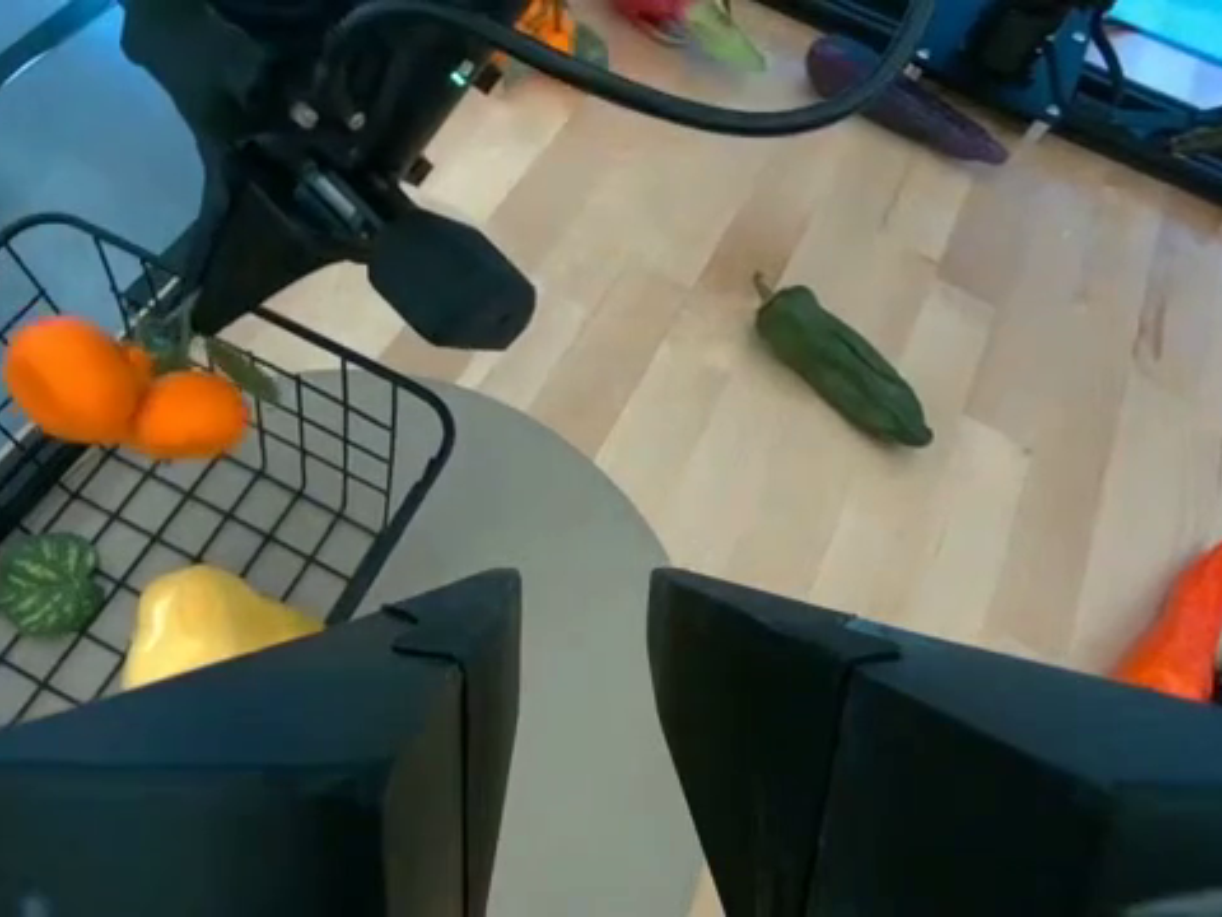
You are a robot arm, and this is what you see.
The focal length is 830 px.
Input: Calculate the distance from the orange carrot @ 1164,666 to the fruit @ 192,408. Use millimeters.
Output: roughly 497 mm
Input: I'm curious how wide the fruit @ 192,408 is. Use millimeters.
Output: roughly 40 mm
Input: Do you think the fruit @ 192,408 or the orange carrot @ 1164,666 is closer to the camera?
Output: the fruit
